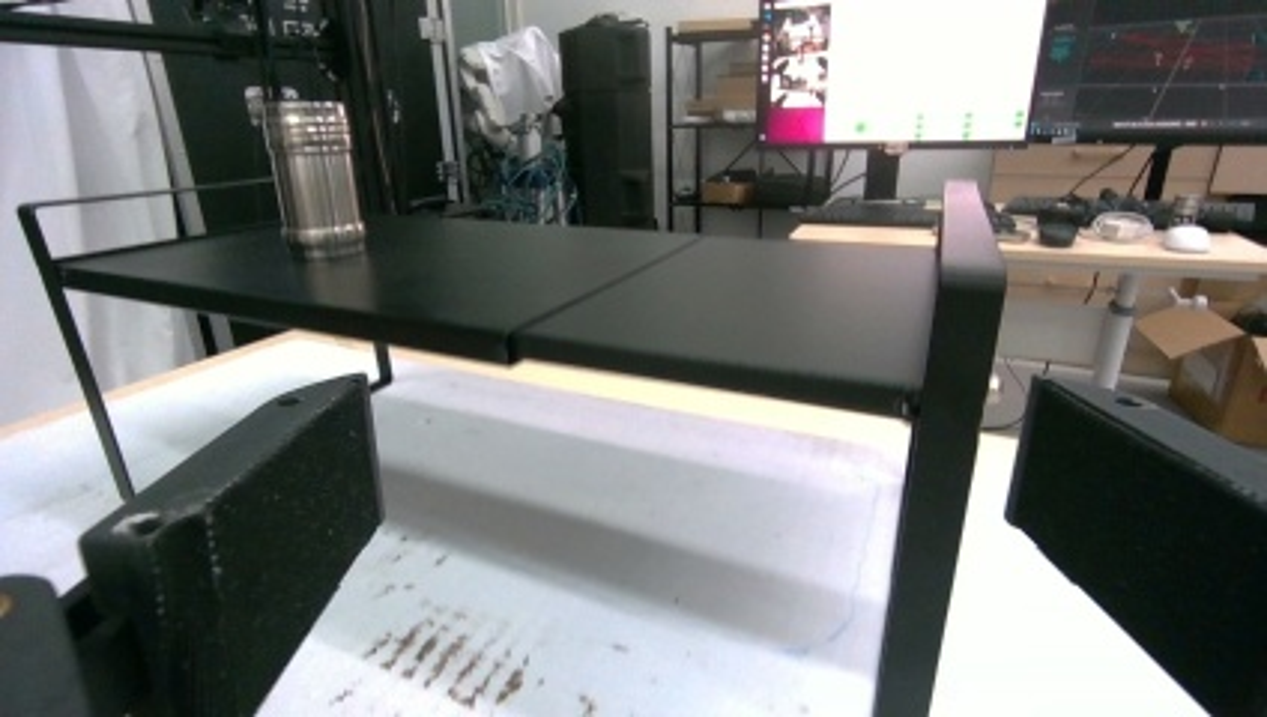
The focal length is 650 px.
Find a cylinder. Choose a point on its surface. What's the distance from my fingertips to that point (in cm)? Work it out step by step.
Where the fingertips would meet: pixel (684, 394), depth ≈ 11.2 cm
Cylinder: pixel (306, 126), depth ≈ 32.6 cm
Ahead = object depth − fingertip depth = 32.6 − 11.2 = 21.4 cm
Right of the fingertips ≈ -17.4 cm
Down from the fingertips ≈ -12.2 cm
Distance = √(ahead² + right² + down²) = √(21.4² + (-17.4)² + (-12.2)²) = 30.2 cm
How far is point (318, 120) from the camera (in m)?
0.328
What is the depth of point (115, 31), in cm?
100.1
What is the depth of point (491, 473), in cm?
42.0
